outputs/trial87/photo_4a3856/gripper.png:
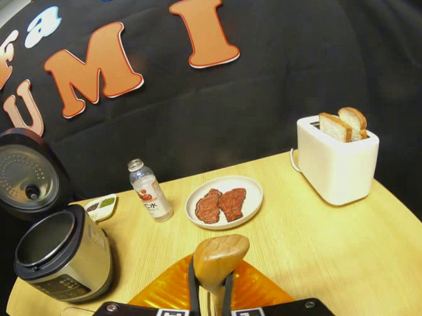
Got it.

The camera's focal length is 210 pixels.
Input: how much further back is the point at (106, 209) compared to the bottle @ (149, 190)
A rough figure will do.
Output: 6 inches
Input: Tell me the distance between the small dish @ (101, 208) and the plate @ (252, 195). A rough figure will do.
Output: 21 inches
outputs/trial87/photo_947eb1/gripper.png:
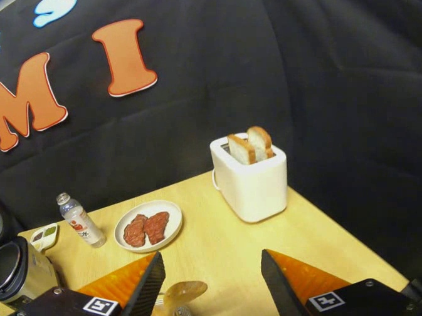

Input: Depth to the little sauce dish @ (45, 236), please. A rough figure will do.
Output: 20 inches
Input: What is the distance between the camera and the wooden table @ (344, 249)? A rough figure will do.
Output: 11 inches
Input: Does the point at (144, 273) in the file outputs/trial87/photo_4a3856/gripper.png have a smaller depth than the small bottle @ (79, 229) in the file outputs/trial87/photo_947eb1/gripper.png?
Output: yes
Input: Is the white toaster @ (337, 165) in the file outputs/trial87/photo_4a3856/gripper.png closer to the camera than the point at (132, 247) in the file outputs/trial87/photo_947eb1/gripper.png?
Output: yes
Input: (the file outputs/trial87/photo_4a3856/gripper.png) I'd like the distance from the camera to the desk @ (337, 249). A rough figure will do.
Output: 11 inches
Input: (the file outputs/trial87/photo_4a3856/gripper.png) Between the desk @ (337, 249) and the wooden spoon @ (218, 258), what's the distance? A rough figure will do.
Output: 12 inches
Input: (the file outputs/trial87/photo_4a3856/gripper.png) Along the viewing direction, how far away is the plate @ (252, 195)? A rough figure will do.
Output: 19 inches
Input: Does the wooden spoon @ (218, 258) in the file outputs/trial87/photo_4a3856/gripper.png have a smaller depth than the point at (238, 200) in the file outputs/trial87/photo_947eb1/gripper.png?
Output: yes
